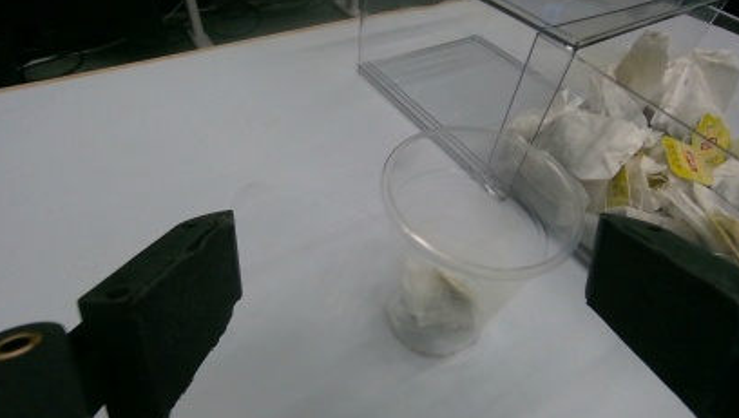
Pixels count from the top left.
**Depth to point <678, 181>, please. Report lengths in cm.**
21.2

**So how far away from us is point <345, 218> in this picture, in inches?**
9.7

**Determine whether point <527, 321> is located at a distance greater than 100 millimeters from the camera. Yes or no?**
Yes

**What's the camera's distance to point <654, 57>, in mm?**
232

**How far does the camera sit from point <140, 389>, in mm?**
62

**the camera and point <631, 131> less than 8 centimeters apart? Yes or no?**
No

